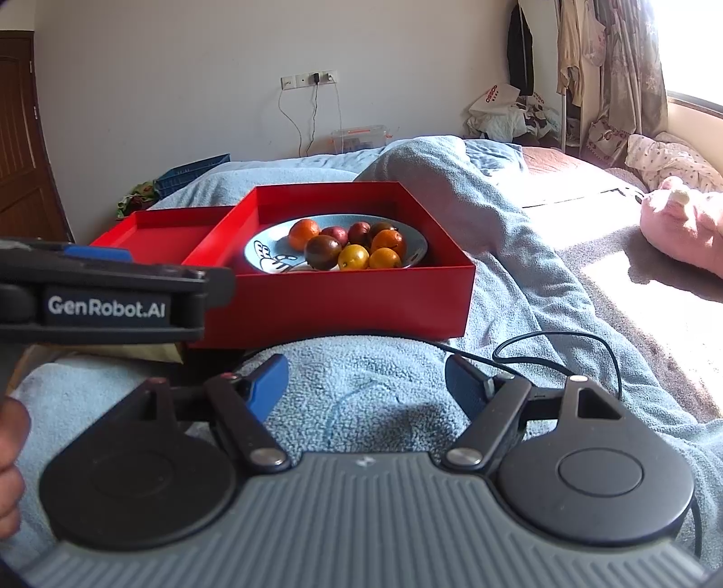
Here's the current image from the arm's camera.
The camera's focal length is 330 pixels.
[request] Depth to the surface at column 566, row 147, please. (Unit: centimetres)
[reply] approx. 189.4 cm
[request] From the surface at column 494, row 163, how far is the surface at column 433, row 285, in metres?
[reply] approx. 0.939 m
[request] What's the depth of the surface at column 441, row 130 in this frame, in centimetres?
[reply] approx. 218.5 cm
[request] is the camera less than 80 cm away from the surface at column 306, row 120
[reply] nope
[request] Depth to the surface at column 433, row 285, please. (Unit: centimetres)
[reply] approx. 24.4 cm
